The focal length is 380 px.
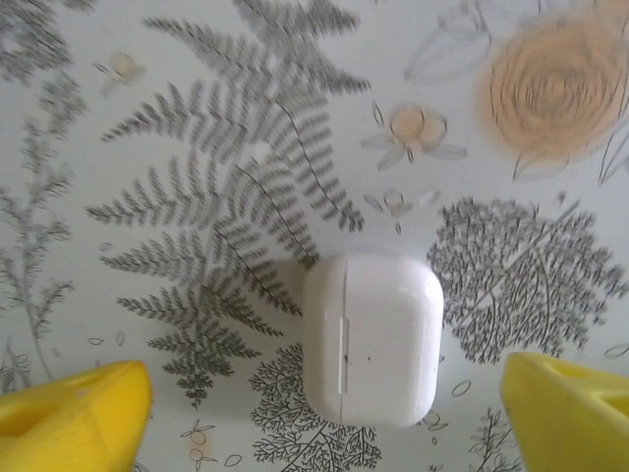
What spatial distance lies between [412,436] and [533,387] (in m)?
0.07

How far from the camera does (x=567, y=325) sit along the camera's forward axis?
0.412ft

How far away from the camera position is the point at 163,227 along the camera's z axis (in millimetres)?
144

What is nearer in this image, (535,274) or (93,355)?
(535,274)

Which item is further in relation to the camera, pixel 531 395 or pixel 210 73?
pixel 210 73

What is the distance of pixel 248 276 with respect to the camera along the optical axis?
14.2cm

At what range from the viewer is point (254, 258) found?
5.51 inches

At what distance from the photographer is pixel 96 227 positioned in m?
0.15

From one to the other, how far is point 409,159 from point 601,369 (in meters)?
0.10

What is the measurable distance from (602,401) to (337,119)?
0.324 feet

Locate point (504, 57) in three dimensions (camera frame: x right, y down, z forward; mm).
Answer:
(55, -53, 112)

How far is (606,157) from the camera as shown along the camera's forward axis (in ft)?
0.37

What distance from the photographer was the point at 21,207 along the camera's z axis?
15.3 cm

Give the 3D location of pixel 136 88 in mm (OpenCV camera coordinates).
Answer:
(-64, -52, 134)

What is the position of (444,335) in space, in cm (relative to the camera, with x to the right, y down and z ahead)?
(4.4, 3.5, 13.4)

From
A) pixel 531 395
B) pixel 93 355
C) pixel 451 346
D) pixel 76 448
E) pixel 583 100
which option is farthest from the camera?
pixel 93 355

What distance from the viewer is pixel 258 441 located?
157 millimetres

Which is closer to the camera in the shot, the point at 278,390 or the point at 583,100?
the point at 583,100

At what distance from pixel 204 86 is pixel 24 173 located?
8.4 cm

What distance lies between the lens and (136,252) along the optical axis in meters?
0.15

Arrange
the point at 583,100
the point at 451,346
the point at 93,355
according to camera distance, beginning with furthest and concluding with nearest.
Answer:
the point at 93,355, the point at 451,346, the point at 583,100

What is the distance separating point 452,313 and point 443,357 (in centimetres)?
1.7

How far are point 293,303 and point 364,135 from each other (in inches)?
2.53
